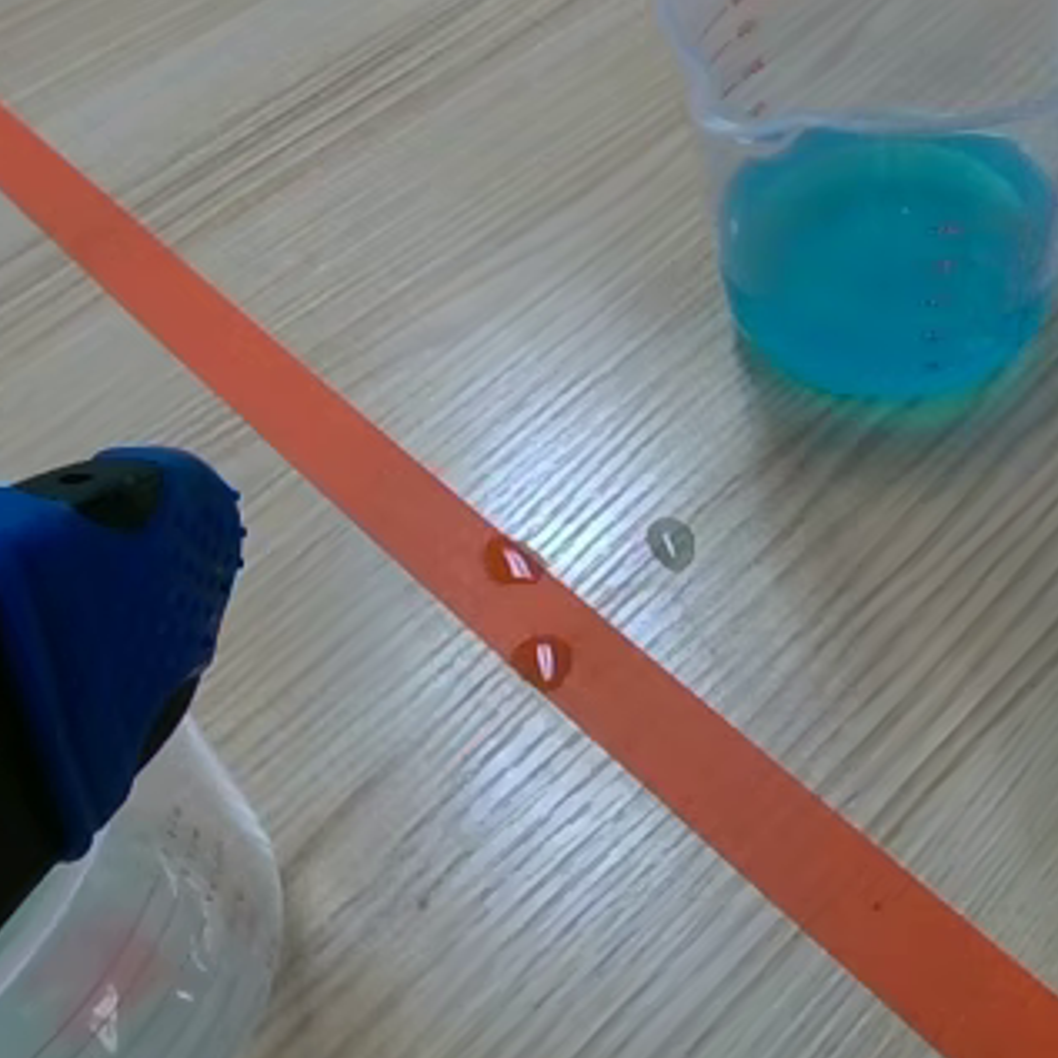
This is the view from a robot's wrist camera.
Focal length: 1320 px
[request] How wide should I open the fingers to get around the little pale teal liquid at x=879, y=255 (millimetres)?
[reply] 66 mm
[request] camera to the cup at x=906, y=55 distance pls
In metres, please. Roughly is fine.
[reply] 0.31 m
